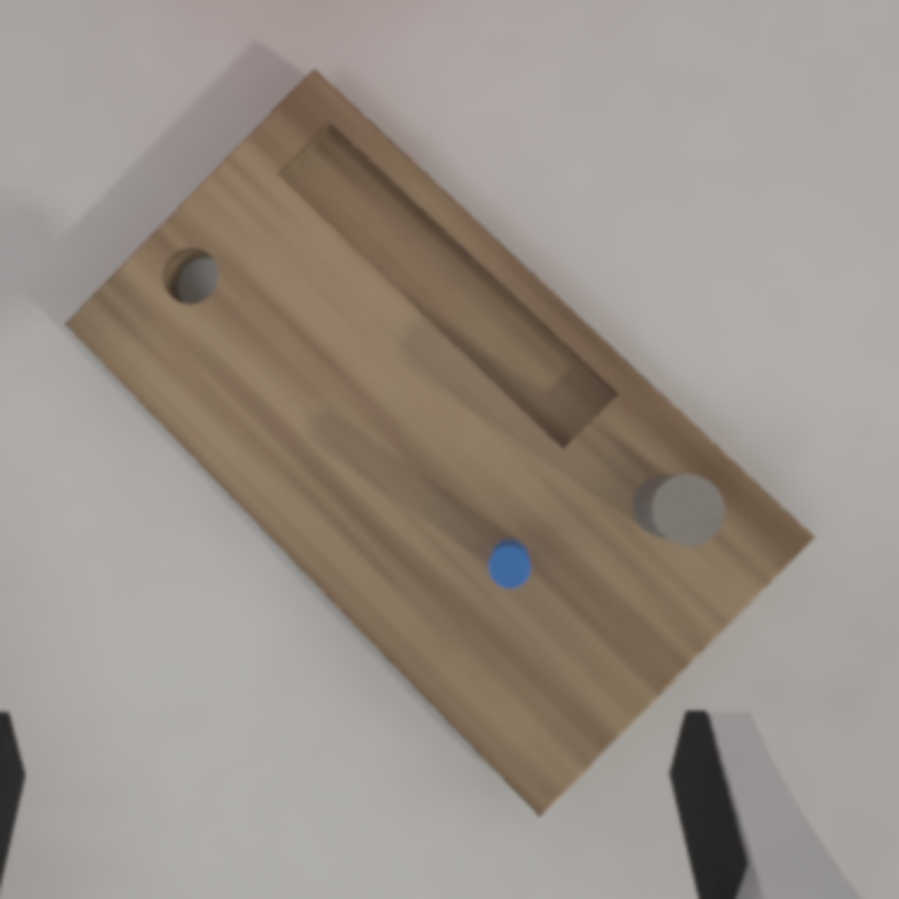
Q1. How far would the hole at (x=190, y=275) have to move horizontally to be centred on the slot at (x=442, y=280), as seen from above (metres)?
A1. 0.045 meters

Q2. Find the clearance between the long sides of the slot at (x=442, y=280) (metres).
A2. 0.013 meters

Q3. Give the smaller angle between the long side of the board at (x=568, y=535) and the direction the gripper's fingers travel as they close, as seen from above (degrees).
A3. 45°

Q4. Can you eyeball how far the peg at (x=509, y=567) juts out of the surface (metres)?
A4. 0.025 meters

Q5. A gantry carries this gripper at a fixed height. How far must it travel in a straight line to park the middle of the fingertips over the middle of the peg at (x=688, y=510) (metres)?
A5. 0.049 meters

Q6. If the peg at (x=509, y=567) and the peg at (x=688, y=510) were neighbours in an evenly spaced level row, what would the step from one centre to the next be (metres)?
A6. 0.027 meters

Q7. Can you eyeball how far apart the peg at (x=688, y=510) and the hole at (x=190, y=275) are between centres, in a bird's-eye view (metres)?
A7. 0.091 meters

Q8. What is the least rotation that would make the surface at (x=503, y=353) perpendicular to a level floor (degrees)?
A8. 90°

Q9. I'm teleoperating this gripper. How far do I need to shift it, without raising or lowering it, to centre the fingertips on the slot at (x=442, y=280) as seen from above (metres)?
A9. 0.063 meters

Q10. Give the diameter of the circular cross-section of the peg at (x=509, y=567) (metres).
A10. 0.006 meters

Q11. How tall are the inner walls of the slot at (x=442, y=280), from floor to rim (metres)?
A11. 0.006 meters

